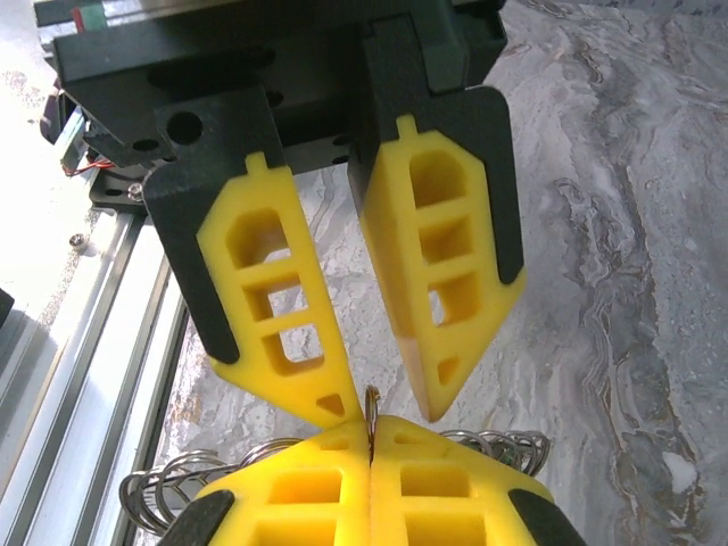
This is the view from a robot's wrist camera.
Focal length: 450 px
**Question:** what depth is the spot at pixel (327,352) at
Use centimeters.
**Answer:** 8.8 centimeters.

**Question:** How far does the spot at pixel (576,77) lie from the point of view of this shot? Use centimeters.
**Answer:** 44.8 centimeters.

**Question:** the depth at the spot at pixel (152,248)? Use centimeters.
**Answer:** 30.0 centimeters.

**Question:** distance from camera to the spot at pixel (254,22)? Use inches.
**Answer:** 3.0 inches.

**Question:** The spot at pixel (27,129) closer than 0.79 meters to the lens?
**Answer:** Yes.

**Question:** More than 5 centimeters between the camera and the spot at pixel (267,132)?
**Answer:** Yes.

